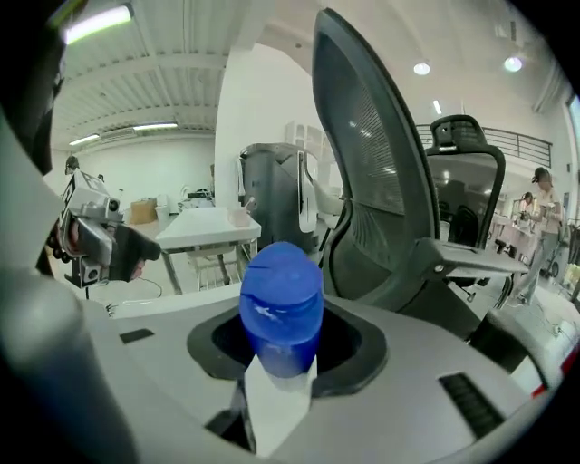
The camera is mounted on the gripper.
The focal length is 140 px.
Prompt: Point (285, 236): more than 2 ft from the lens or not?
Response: yes

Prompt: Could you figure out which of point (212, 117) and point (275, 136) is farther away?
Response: point (212, 117)

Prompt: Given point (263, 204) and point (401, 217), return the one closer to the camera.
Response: point (401, 217)

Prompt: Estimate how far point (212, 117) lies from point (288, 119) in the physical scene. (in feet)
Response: 7.2 ft

